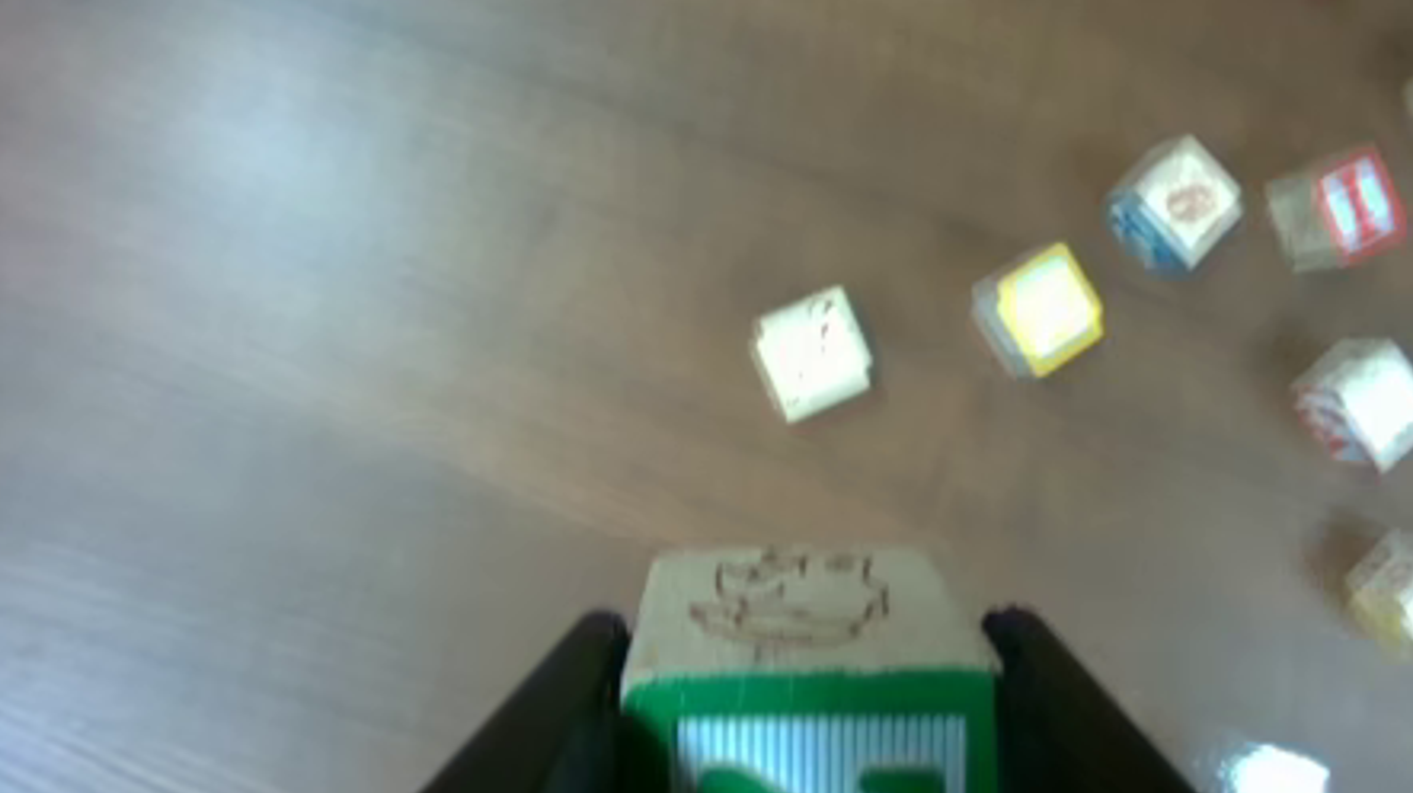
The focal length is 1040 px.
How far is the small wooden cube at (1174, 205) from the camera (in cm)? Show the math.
True span ~ 4.4 cm
Endpoints: (1130, 251), (1215, 165)
Span in the image = sqrt((1215 - 1130)**2 + (251 - 165)**2) = 121 px
Distance from the camera = focal length * true span / span in the image = 1040 * 4.4 / 121 = 37.8 cm
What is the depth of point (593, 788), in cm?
7.6
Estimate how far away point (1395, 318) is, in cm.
40.9
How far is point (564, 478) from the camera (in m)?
0.359
